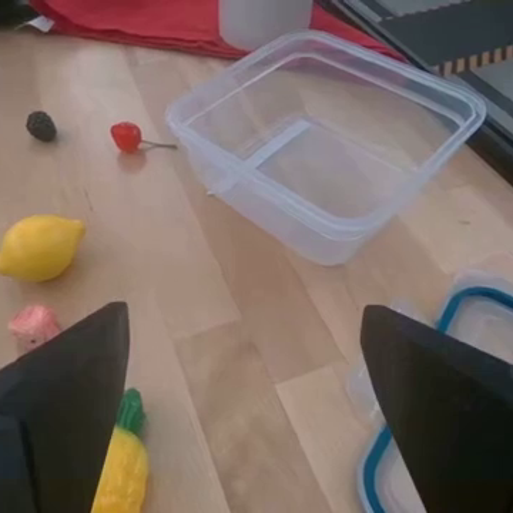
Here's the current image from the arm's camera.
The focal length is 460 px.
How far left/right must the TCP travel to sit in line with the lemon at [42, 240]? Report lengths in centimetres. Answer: 11.8 cm to the left, approximately.
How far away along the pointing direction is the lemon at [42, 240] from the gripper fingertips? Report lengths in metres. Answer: 0.186 m more.
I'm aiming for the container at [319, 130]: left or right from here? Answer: My answer: right.
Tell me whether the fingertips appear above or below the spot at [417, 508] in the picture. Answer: In the picture, the fingertips are above the spot at [417, 508].
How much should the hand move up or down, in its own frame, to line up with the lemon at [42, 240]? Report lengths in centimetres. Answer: The gripper's vertical error to the lemon at [42, 240], expressed in its own frame, is 4.2 cm down.
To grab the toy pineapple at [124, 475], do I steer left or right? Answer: The toy pineapple at [124, 475]? left.
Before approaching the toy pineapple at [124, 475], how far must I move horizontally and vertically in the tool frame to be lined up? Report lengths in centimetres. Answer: Go 4.8 cm to the left and 11.3 cm down.
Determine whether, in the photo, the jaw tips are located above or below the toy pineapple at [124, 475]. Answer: The jaw tips appear above the toy pineapple at [124, 475] in the photo.
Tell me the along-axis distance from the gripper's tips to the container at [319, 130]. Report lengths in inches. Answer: The container at [319, 130]: 12.9 in.
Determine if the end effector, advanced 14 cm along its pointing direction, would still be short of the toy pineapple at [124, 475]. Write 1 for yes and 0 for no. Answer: 0
